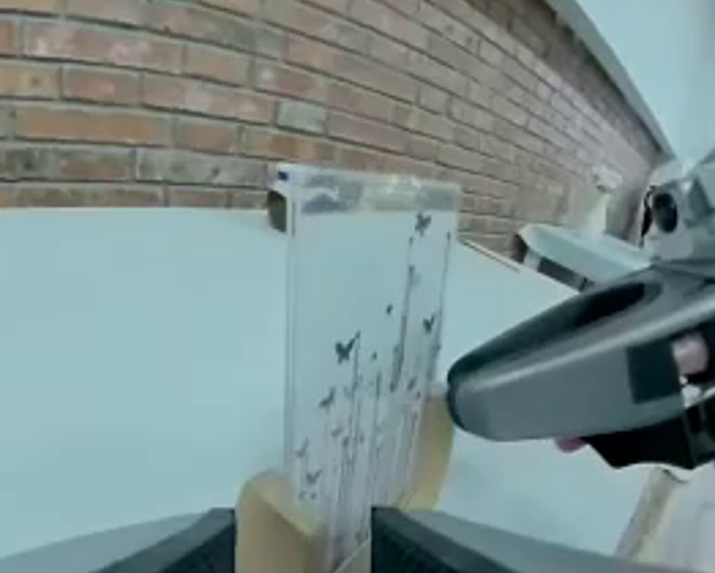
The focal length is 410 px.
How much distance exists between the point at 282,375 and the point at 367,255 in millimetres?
166

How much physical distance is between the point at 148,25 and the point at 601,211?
1667mm

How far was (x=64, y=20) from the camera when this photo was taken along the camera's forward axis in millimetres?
433

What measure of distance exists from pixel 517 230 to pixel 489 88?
59.5 cm

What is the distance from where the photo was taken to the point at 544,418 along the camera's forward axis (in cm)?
12.2

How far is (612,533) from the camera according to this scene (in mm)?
190

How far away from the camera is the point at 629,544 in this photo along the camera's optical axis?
18.6 cm

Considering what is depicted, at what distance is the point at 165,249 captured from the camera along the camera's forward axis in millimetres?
402

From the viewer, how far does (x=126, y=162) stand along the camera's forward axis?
1.886 ft

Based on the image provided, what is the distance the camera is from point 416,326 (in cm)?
14.1

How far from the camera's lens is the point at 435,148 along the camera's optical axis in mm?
1030

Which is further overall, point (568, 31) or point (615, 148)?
point (615, 148)

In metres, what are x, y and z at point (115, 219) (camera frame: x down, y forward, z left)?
(-0.085, 0.450, 0.291)

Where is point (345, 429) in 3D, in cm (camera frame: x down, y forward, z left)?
(4.4, 12.1, 0.3)

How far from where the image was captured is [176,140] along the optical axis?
2.015 ft

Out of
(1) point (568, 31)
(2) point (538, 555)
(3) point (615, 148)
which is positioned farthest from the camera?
(3) point (615, 148)

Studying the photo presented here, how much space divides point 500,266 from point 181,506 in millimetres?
636

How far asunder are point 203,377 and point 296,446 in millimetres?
148

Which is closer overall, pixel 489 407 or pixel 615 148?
pixel 489 407

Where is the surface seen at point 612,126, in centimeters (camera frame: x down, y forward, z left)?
(-77.0, 178.6, -122.9)

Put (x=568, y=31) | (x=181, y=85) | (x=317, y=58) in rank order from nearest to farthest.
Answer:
(x=181, y=85) → (x=317, y=58) → (x=568, y=31)

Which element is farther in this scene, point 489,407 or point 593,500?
point 593,500

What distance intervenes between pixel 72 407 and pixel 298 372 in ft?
0.51
